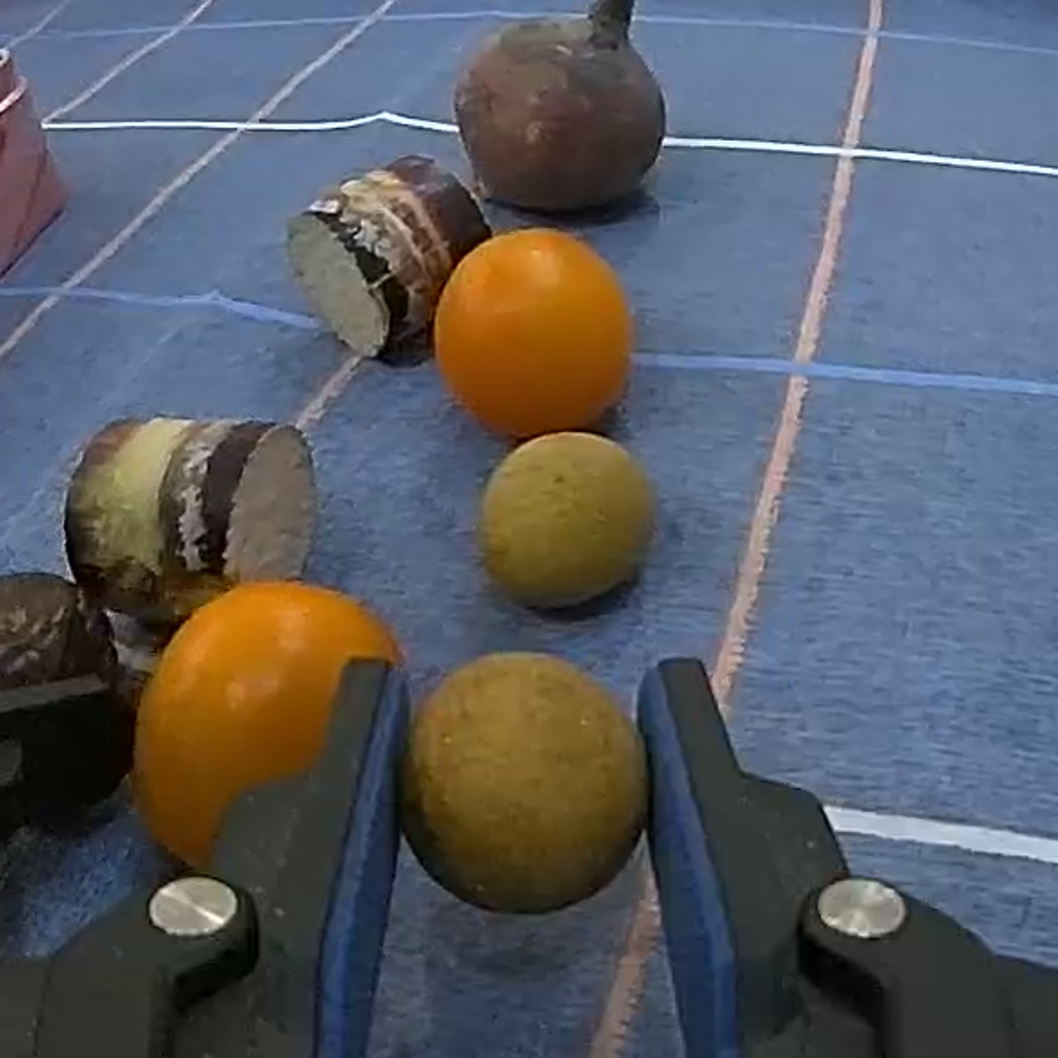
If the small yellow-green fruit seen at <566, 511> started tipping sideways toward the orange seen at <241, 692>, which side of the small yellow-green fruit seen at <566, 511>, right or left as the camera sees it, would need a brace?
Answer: Left.
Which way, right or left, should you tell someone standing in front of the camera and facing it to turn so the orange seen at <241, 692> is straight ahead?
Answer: Right.
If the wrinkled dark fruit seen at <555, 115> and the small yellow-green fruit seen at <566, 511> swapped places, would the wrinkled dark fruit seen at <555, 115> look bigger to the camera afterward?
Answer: Yes.
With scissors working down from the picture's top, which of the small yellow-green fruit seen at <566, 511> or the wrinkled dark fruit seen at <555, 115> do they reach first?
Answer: The wrinkled dark fruit.
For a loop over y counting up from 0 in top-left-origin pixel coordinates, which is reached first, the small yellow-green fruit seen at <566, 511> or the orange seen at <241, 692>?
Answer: The small yellow-green fruit.
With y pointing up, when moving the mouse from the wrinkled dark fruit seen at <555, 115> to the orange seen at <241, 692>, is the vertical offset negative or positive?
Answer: Negative.
